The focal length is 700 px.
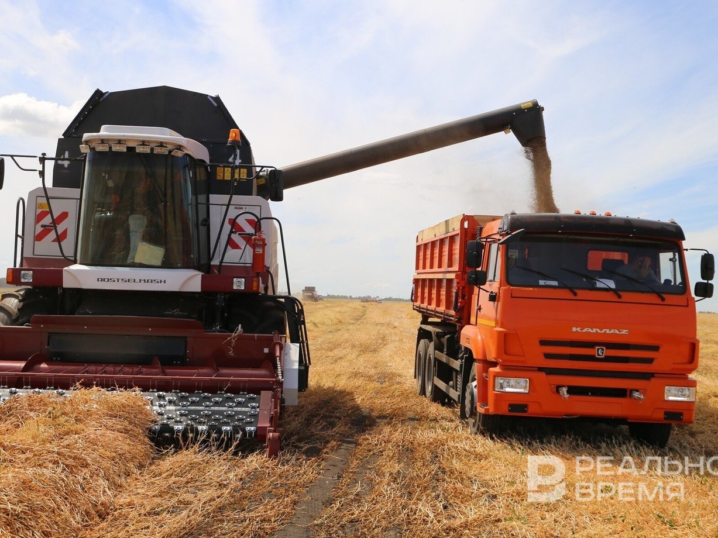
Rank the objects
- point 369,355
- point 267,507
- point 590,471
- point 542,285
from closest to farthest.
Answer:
point 267,507 < point 590,471 < point 542,285 < point 369,355

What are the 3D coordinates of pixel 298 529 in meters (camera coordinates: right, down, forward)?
(-0.39, 1.70, 4.57)

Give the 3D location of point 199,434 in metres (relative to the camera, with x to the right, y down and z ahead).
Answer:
(-1.37, 1.43, 6.02)

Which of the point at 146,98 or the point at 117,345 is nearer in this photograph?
the point at 117,345

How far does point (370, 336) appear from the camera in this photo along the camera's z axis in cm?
2398

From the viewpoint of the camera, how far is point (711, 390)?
11.4 metres

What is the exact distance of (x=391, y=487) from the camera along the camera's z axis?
18.5ft

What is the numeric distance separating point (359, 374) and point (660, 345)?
22.6ft

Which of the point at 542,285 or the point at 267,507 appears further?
the point at 542,285

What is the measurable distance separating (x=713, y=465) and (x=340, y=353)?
455 inches

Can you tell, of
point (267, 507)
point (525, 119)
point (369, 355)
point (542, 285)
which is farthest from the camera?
point (369, 355)

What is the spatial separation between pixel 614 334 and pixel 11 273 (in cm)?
647

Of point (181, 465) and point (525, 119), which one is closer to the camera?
point (181, 465)

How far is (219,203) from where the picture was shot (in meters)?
8.53

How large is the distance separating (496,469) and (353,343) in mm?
14706

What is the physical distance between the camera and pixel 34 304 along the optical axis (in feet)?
26.7

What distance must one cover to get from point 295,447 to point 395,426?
190 cm

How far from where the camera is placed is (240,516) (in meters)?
4.60

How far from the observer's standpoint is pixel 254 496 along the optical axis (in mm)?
5117

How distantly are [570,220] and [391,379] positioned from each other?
256 inches

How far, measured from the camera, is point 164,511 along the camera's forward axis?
451 centimetres

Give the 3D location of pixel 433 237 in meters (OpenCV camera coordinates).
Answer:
(1.20, -0.50, 11.25)

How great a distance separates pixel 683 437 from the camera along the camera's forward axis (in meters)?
8.28
